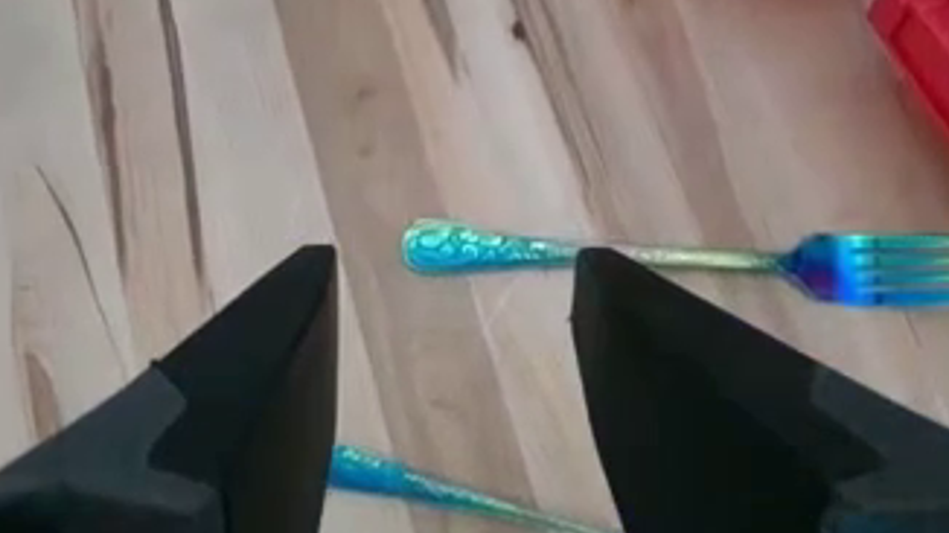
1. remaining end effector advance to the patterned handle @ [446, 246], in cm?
22.4 cm
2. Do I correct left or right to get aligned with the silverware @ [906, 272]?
right
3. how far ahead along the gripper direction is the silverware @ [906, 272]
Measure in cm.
19.4 cm
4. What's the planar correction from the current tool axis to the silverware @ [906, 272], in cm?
17.5 cm to the right, 10.7 cm down
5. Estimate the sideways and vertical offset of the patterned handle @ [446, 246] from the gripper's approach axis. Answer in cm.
1.7 cm to the right, 11.2 cm down
